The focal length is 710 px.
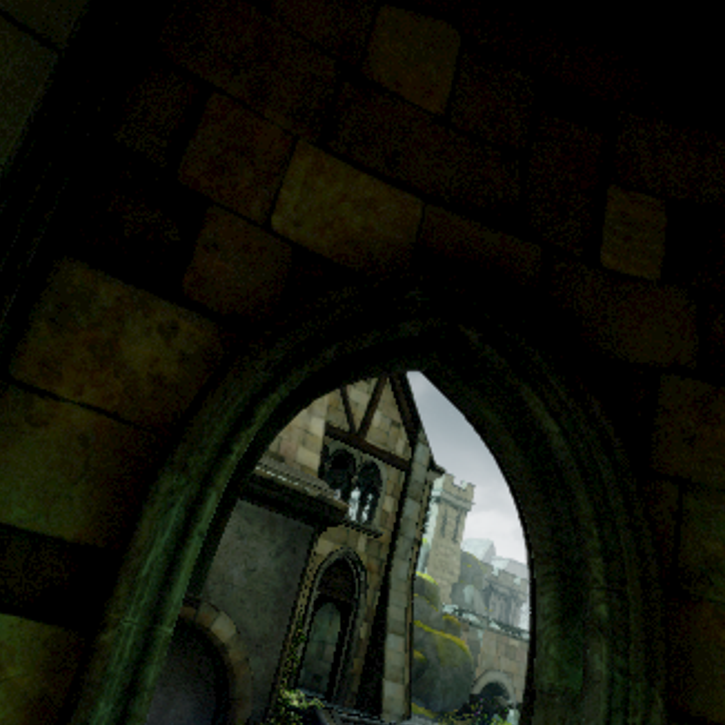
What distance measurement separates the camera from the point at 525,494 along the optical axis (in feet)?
9.00

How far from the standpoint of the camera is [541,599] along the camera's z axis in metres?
2.65

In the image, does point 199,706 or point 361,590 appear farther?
point 361,590

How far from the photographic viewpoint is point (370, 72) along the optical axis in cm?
283

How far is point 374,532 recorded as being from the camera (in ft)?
62.7

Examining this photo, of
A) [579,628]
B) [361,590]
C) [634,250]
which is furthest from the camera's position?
[361,590]

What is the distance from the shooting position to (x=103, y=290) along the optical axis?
2.09m

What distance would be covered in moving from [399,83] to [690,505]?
1.94 m

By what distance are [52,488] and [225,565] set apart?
11.8 m

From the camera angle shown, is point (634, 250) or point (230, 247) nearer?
point (230, 247)

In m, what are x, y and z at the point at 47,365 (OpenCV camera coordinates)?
(-0.89, 0.01, 1.96)

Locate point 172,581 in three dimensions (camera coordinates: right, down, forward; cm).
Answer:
(-55, 63, 202)

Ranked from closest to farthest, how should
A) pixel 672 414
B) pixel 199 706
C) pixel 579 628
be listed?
pixel 579 628
pixel 672 414
pixel 199 706

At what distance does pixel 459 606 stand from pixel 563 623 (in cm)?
6077

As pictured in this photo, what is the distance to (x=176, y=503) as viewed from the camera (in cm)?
206

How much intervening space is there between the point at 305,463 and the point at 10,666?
1339cm

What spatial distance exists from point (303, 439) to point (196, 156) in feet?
42.9

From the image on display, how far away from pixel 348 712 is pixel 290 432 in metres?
8.01

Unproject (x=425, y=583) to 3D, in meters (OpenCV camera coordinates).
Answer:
(3.51, 12.66, 40.97)

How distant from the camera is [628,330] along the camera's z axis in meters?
2.84

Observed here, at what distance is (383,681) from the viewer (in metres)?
17.7

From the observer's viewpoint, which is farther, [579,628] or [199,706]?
[199,706]

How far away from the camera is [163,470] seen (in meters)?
2.02
